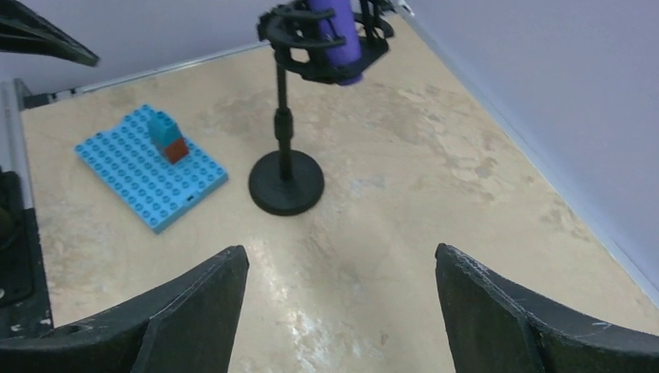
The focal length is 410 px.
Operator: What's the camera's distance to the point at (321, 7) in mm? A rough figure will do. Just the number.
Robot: 322
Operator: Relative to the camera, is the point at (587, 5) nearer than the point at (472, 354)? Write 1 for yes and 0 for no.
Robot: 0
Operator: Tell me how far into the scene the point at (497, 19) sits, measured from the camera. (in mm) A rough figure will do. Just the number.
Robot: 683
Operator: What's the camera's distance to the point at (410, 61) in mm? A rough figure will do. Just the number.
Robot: 779
